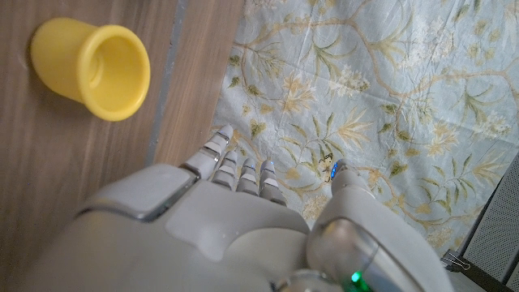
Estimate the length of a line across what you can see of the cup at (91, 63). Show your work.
True size ≈ 4.7 cm
Opposite edges: (71, 98), (113, 25)
Size in pixels = √((113 - 71)² + (98 - 25)²) = 84 px
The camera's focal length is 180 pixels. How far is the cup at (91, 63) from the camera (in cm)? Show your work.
Depth = focal length · true size / size in pixels = 180 · 4.7 / 84 = 10.1 cm
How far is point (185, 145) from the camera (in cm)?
35.7
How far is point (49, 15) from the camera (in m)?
0.102
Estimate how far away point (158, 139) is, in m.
0.255
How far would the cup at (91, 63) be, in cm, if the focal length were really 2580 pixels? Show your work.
Depth = focal length · true size / size in pixels = 2580 · 4.7 / 84 = 144.4 cm
